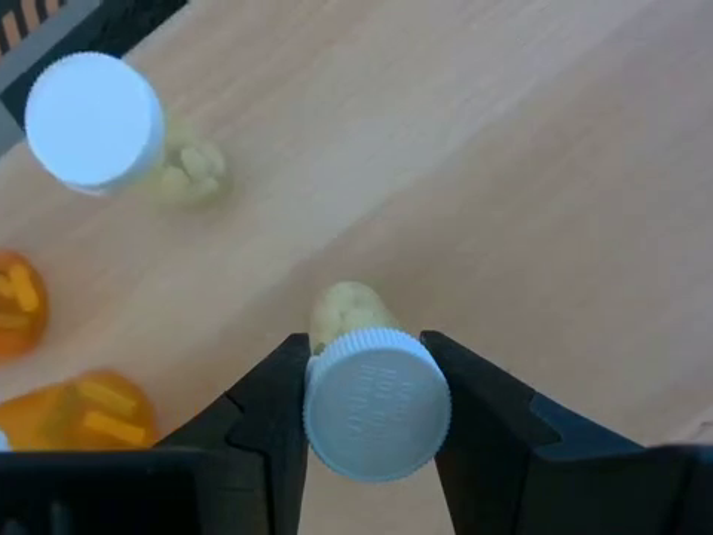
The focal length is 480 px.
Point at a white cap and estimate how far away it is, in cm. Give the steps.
Pixel: (378, 401)
Opposite edges: (377, 329), (377, 480)
Size in pixels = 480 - 329 = 151 px
Actual size ~ 2.6 cm
Depth = focal length * actual size / size in pixels = 480 * 2.6 / 151 = 8.3 cm
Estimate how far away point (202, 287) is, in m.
0.155
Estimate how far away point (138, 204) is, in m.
0.156
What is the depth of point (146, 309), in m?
0.157
